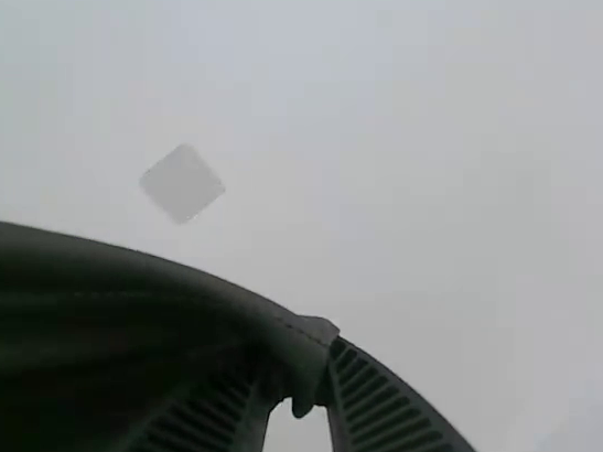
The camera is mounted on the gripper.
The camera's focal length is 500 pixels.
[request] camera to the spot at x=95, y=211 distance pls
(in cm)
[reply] The depth is 43.7 cm.
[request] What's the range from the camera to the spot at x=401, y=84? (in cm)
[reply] I'd say 40.4 cm.
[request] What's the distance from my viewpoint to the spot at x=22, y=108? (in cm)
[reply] Depth: 42.3 cm.
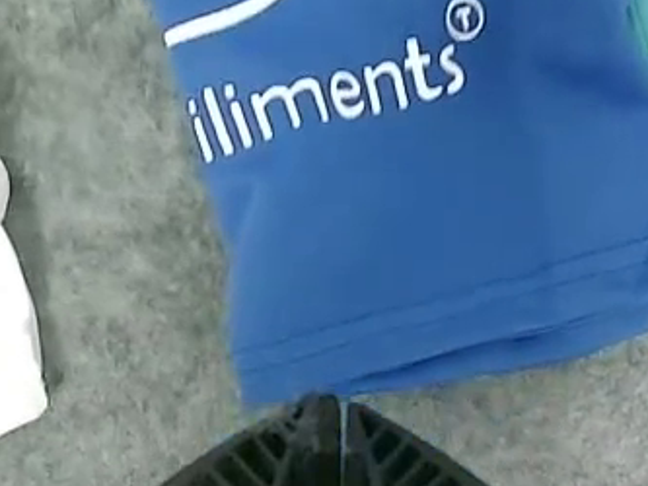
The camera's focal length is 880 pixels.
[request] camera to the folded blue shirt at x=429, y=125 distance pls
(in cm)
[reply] The depth is 26.0 cm.
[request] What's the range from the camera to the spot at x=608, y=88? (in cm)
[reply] I'd say 25.2 cm.
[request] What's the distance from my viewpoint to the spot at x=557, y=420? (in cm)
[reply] Depth: 29.0 cm.
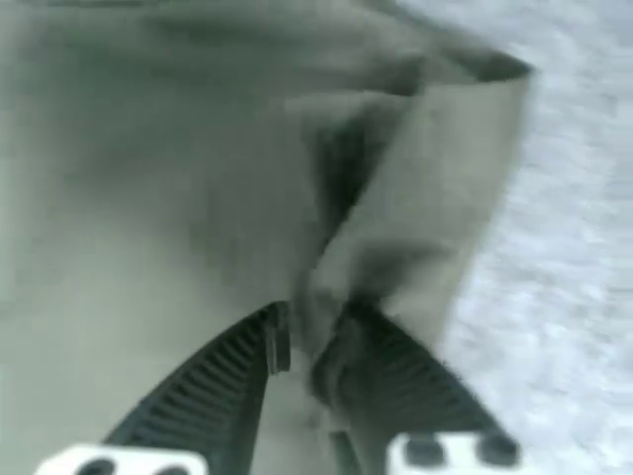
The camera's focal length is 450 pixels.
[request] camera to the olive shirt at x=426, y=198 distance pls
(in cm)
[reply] The depth is 12.9 cm.
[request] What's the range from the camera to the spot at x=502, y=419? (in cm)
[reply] I'd say 16.1 cm.
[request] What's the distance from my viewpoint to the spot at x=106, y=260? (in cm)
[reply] Depth: 14.8 cm.
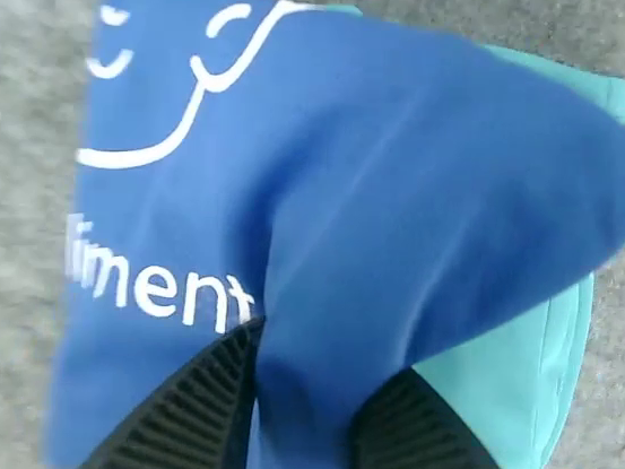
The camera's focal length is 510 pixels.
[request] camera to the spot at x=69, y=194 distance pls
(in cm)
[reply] The depth is 18.2 cm.
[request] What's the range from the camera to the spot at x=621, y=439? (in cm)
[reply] I'd say 21.9 cm.
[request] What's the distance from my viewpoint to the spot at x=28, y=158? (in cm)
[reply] Depth: 17.9 cm.
